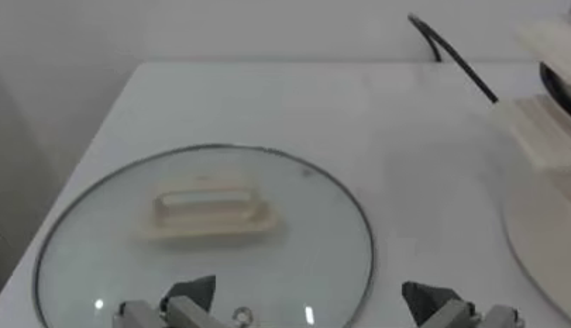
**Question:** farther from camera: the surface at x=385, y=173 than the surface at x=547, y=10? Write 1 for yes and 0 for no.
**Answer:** 0

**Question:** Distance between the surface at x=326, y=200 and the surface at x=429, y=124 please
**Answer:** 197 millimetres

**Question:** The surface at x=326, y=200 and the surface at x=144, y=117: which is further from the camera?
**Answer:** the surface at x=144, y=117

